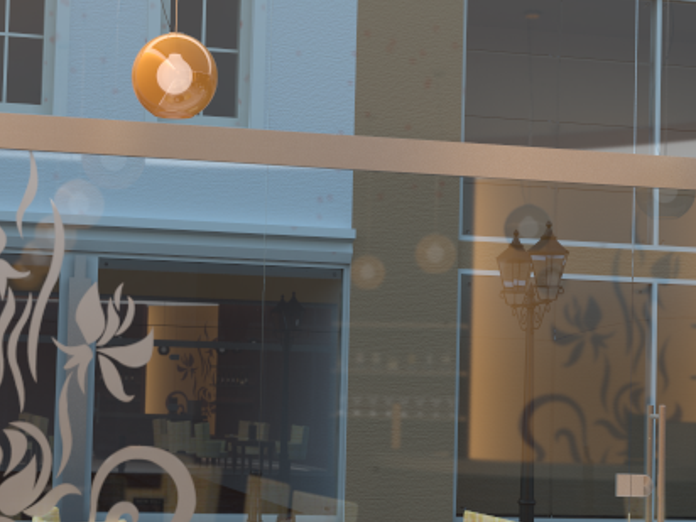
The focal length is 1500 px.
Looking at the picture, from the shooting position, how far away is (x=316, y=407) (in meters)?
6.20

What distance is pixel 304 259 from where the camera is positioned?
624cm

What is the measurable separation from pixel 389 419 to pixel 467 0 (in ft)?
5.99

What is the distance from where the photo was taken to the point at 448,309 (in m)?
6.38

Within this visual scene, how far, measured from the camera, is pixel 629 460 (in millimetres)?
6544

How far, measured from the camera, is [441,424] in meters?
6.33

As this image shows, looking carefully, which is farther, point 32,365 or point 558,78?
point 558,78

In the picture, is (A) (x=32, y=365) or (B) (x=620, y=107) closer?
(A) (x=32, y=365)

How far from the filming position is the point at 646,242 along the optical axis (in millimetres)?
6648

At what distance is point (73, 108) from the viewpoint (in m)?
6.03

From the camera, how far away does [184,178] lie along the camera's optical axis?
20.1 feet

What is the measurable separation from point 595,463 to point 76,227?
243 cm

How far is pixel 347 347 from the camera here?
625 cm

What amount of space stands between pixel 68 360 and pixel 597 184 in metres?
2.41

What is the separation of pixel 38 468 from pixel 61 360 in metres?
0.44

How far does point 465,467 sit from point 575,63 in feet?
5.96

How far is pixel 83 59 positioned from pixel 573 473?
2.70 metres

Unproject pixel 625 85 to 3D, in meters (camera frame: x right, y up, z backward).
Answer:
(1.21, 0.76, -6.68)

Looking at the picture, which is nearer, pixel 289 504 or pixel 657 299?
pixel 289 504

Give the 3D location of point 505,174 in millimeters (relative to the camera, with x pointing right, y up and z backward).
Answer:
(671, 366, -6490)

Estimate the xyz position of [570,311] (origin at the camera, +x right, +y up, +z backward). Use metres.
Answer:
(0.95, -0.22, -6.53)
